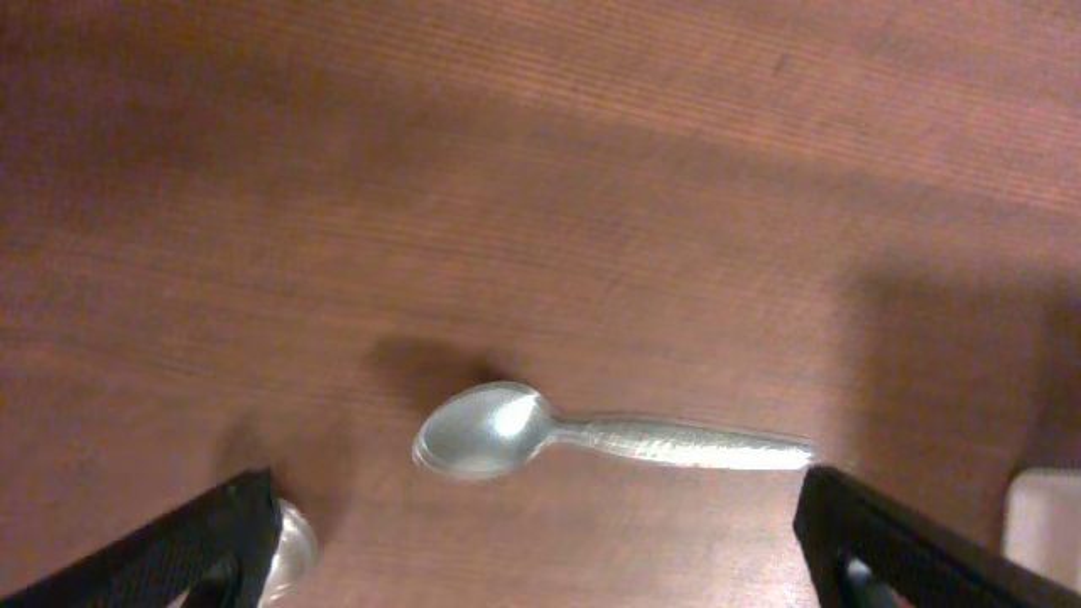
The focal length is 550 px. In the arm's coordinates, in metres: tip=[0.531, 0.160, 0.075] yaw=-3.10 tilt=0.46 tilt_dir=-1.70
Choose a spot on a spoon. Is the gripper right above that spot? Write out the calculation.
Spoon: pixel (490, 429)
Where the gripper would land: (519, 412)
Error right in the picture ≈ -0.009 m
Error up in the picture ≈ -0.005 m
Picture right, in the arm's axes = (cos(yaw), sin(yaw)) = (cos(-3.10), sin(-3.10)) = (-0.999, -0.042)
Picture up, in the arm's axes = (-sin(yaw), cos(yaw)) = (0.042, -0.999)
Move = error right * picture right + error up * picture up = -0.009 * (-0.999, -0.042) + (-0.005) * (0.042, -0.999) = (0.009, 0.005) m
Goal = tip + move = (0.531, 0.160) + (0.009, 0.005) = (0.540, 0.165) m
Distance to move = sqrt(0.009^2 + 0.005^2) = 0.010 m
Lined up (within 0.02 m)? 0.010 < 0.02, so yes
